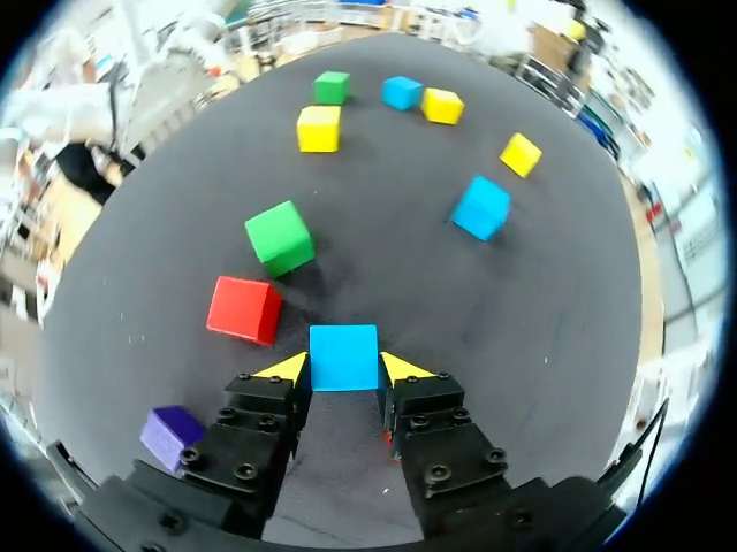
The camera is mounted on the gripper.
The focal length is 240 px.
Operator: Reading the image line by line, starting at the top like a page of text, which of the blue cube at <343, 351> or the green cube at <278, 232> comes later?
Robot: The blue cube.
Operator: After exchanging the two side halves of this picture, would the left half contain the purple cube at <173, 430>?
Robot: No.
Operator: Viewing this photo upside down, on which side of the purple cube at <173, 430> does the blue cube at <343, 351> appear: left or right?
Robot: Left.
